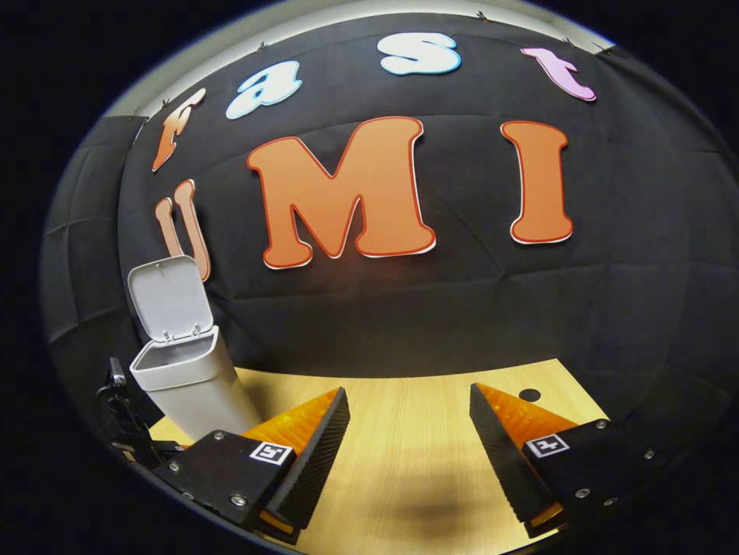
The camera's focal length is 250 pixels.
Please compute the straight-line distance between the spot at (341, 165) and the spot at (329, 233). In centimeters, please. No need to be exact. Digits only.

18

what is distance between the spot at (593, 219) and the spot at (449, 118)
In centimeters, please. No need to be exact. Digits only.

48

Estimate the camera's range to the spot at (329, 233). In centimeters, please. No need to be exact. Digits only.

57

Report the point-to-point distance between the spot at (312, 373) and the spot at (452, 336). In centimeters, please. No need to be exact. Digits only.

46

How much more distant from the viewpoint is the spot at (312, 373) than the spot at (593, 219) in centimeters? No need to be exact. Digits only.

29

